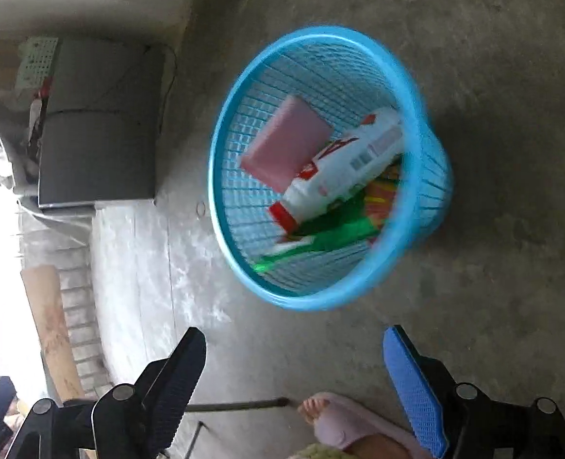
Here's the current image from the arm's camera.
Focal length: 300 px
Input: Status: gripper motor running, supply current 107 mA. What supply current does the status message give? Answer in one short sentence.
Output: The supply current is 107 mA.
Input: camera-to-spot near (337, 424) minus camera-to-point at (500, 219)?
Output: Along the optical axis, the spot near (337, 424) lies beyond the point at (500, 219) by 119 mm.
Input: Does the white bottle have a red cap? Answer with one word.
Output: Yes
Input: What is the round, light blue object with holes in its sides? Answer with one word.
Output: Basket
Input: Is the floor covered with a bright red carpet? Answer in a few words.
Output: No, it's bare and grey.
